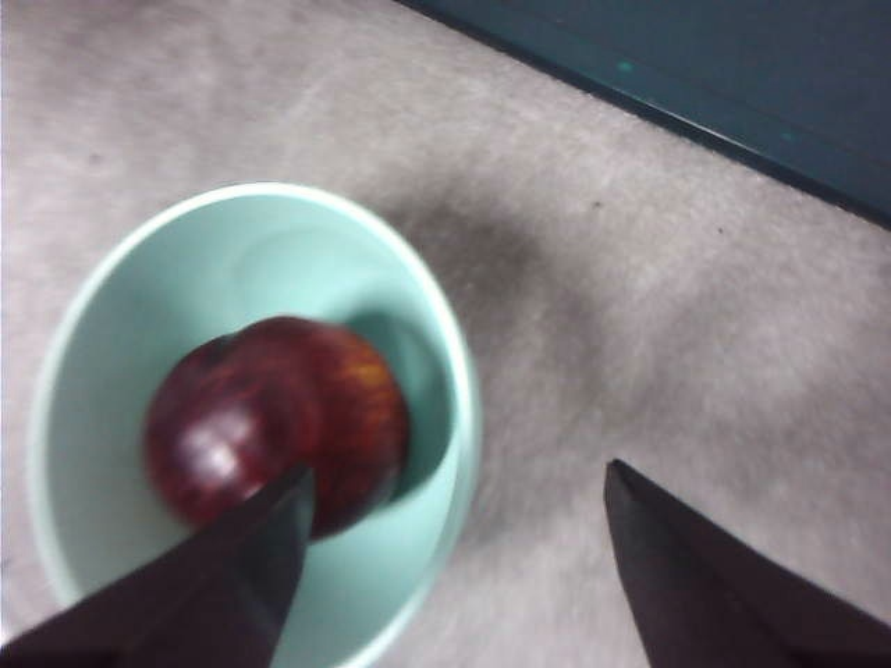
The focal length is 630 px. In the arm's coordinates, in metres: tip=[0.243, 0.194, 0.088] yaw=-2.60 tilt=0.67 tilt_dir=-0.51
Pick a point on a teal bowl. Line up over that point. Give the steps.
Teal bowl: pixel (237, 256)
Where the gripper would land: (476, 481)
Error right in the picture: about -0.074 m
Error up in the picture: about 0.058 m
Picture right, in the arm's axes = (cos(yaw), sin(yaw)) = (cos(-2.60), sin(-2.60)) = (-0.857, -0.516)
Picture up, in the arm's axes = (-sin(yaw), cos(yaw)) = (0.516, -0.857)
Move = error right * picture right + error up * picture up = -0.074 * (-0.857, -0.516) + 0.058 * (0.516, -0.857) = (0.093, -0.012) m
Goal = tip + move = (0.243, 0.194) + (0.093, -0.012) = (0.336, 0.182) m
Length of the move = sqrt(0.093^2 + (-0.012)^2) = 0.094 m
Lined up already (within 0.02 m)? 0.094 >= 0.02, so no
